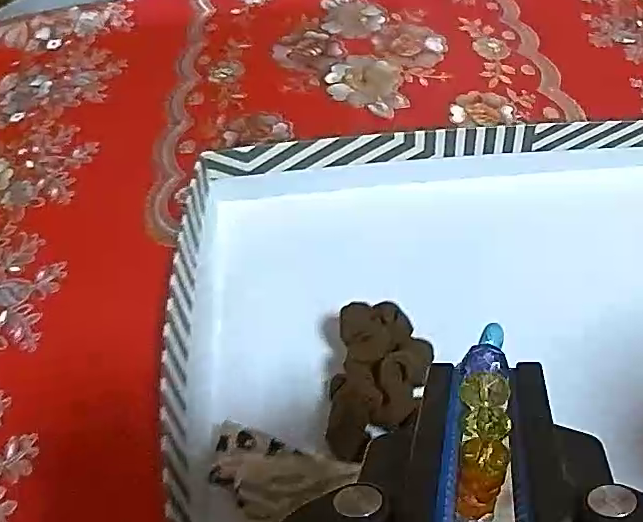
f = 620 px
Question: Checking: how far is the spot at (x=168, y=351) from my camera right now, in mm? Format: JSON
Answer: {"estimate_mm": 246}

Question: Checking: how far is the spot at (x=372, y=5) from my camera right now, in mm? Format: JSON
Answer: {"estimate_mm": 488}

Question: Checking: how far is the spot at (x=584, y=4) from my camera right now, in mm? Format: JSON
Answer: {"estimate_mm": 477}

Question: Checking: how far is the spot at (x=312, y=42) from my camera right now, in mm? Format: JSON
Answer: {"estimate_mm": 454}

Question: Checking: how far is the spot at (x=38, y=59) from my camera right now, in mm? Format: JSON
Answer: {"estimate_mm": 485}

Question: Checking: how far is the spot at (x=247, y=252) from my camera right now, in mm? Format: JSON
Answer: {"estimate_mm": 320}

